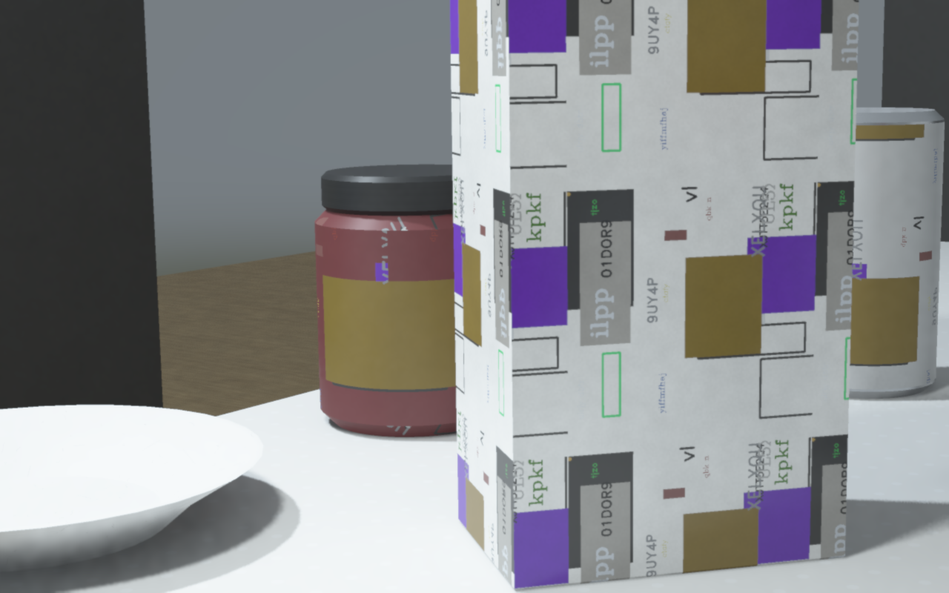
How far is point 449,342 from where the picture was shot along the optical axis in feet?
1.943

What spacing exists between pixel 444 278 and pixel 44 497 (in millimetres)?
170

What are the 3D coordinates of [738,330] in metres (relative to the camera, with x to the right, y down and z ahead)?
(0.074, 0.010, 0.432)

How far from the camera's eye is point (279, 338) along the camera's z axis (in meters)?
4.669

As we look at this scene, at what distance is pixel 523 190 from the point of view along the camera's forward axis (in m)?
0.410

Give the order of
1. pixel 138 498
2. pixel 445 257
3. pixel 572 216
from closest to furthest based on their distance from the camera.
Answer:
pixel 572 216
pixel 138 498
pixel 445 257

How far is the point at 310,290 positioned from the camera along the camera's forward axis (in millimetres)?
5619

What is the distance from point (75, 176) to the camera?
168.2cm

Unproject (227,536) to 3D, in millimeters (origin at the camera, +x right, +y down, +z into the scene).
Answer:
(-78, 75, 480)

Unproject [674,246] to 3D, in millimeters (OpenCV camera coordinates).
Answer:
(55, -14, 423)

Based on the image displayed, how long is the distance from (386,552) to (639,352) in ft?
0.335

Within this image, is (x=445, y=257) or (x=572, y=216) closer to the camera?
(x=572, y=216)

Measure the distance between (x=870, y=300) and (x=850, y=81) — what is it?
233mm

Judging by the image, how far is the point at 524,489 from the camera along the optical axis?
42.3cm

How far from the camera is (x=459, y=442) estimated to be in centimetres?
48.4

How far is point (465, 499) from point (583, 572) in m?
0.060

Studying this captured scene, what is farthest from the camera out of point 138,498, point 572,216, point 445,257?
point 445,257

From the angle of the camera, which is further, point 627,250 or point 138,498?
point 138,498

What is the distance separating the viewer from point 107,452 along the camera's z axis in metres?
0.545

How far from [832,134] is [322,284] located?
0.243m

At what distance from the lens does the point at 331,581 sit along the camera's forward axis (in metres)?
0.437

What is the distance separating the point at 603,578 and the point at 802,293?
99 millimetres

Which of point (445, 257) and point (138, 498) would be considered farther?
point (445, 257)
